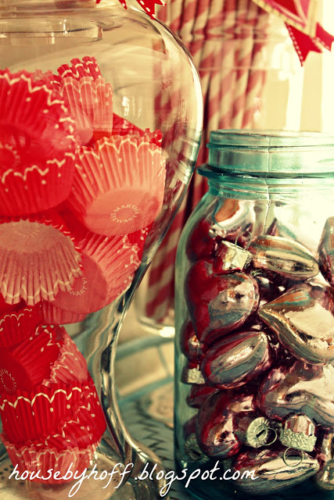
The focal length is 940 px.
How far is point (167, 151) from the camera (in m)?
0.466
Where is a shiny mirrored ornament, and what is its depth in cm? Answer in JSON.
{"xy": [272, 470], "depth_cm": 49.3}
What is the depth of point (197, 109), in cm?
48.5
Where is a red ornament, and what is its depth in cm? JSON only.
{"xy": [218, 301], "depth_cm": 49.3}
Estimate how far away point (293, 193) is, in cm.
51.5
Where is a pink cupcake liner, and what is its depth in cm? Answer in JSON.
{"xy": [119, 184], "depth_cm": 43.4}
